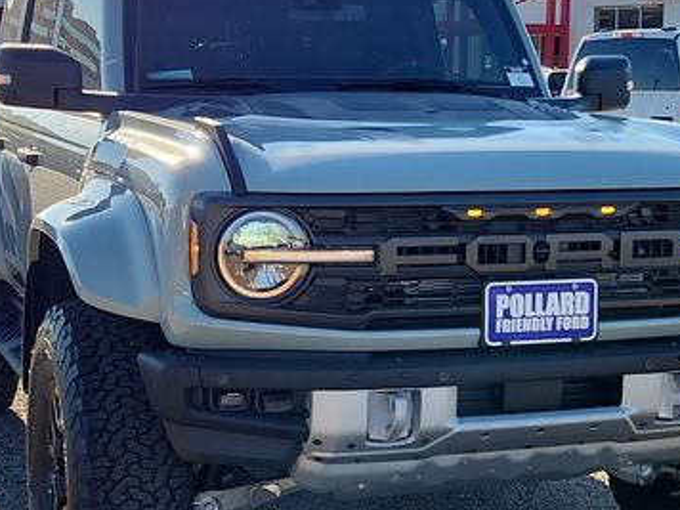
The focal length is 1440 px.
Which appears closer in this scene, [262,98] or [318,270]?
[318,270]

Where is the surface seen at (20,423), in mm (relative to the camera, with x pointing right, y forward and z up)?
(-1397, 6357, -735)

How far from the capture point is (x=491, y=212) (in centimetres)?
351

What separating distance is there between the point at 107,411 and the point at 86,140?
3.93ft

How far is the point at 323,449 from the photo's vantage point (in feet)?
11.3

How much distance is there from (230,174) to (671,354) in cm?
120

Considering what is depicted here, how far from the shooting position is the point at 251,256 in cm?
340

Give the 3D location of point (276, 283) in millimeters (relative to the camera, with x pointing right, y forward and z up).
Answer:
(-152, 3447, -68)

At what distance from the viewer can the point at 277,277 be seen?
3.45 m

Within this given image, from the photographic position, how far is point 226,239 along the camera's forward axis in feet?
11.2

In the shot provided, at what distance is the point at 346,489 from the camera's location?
357 centimetres

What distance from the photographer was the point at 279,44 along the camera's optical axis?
4875 millimetres

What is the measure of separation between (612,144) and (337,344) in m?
1.02

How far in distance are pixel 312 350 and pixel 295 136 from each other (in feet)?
2.04

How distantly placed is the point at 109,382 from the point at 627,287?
4.41ft

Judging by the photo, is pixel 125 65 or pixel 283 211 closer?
pixel 283 211

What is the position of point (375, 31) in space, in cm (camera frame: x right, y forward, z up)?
(12, 509, 78)

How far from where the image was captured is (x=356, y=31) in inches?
199

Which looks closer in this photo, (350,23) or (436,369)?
(436,369)

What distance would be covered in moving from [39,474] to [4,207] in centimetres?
189

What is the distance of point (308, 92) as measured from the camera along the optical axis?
471 cm
